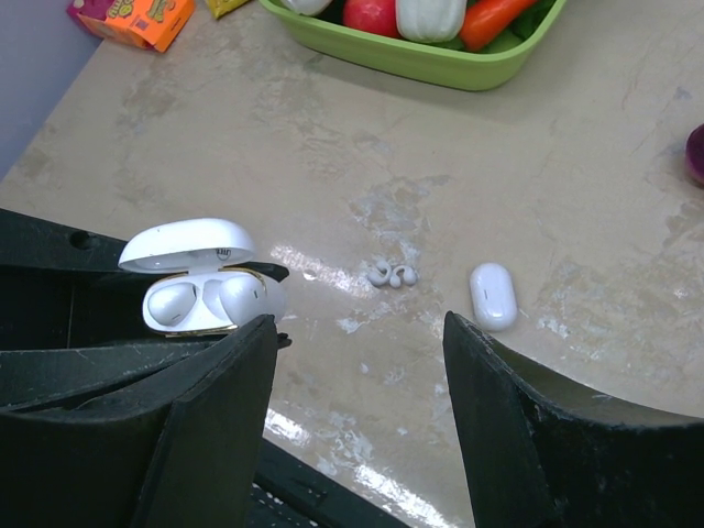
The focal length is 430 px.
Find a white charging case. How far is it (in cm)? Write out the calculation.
Pixel: (201, 250)
Opposite edges: (188, 220), (215, 333)
Size in the image = sqrt((215 - 188)**2 + (333 - 220)**2) = 116 px
Actual size ~ 4.2 cm
Distance = focal length * actual size / size in the image = 430 * 4.2 / 116 = 15.6 cm
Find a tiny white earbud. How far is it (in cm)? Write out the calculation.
Pixel: (169, 303)
Opposite edges: (150, 315), (195, 293)
Size in the image = sqrt((195 - 150)**2 + (315 - 293)**2) = 50 px
Actual size ~ 1.8 cm
Distance = focal length * actual size / size in the image = 430 * 1.8 / 50 = 15.5 cm
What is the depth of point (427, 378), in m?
0.425
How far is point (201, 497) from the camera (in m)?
0.082
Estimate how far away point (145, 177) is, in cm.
56.0
